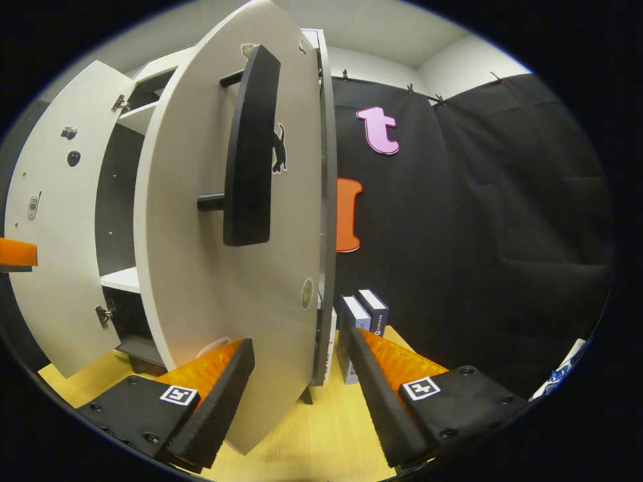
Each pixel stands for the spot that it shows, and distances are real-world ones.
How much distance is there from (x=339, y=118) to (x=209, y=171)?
3.008 feet

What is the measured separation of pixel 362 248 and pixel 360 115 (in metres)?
0.693

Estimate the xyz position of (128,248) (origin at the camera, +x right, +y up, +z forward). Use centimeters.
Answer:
(-50.8, -1.7, 39.4)

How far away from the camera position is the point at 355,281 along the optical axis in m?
0.854

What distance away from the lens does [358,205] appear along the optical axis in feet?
2.746

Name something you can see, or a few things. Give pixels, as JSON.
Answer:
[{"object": "wooden table", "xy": [327, 442]}]

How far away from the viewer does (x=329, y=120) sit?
29.8 cm

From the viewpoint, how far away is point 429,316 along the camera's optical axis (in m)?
0.905

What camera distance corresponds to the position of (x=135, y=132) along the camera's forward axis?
0.341 metres

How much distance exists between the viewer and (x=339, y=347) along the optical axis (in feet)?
2.008

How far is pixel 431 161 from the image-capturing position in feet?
2.861

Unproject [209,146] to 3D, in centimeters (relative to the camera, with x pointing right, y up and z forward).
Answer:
(-6.8, 6.9, 10.8)

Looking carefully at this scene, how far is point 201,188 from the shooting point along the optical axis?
0.350 feet

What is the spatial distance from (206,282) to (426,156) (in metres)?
1.073

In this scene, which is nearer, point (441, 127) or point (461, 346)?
point (461, 346)

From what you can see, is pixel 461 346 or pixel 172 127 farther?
pixel 461 346

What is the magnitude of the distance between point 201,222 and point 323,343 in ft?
1.051
